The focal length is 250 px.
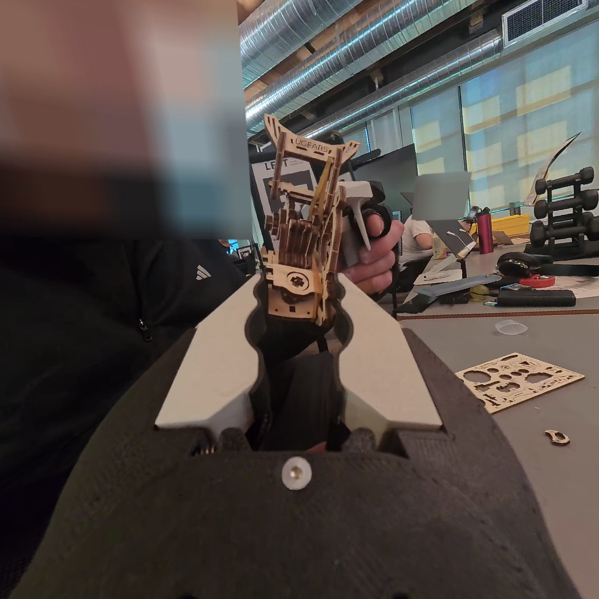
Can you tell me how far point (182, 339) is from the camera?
0.09 metres

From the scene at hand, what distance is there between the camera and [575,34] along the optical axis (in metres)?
3.19

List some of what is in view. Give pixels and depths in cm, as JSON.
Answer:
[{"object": "wooden model", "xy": [301, 243], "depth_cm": 14.5}, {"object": "punched wooden sheet", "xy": [518, 382], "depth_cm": 34.8}]

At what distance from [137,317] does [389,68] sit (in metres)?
5.26

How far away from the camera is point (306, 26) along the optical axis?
2292 millimetres

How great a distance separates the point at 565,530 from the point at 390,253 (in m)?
0.26

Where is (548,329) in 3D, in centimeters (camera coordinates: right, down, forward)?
(46.4, 5.6, 46.8)

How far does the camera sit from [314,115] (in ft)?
14.59

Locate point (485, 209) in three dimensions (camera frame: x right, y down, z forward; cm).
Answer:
(96.3, -46.3, 129.8)

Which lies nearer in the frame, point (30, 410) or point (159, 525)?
point (159, 525)

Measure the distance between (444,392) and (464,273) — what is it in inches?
44.67

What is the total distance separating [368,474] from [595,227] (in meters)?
1.25

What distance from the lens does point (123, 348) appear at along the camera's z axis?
25.4 cm

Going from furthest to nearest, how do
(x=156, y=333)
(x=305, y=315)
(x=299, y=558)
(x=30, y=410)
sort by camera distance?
(x=156, y=333) → (x=30, y=410) → (x=305, y=315) → (x=299, y=558)

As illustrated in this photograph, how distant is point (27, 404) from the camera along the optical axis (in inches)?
7.66

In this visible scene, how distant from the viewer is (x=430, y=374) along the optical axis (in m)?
0.07

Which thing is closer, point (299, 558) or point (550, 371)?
point (299, 558)

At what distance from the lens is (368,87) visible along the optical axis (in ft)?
13.36
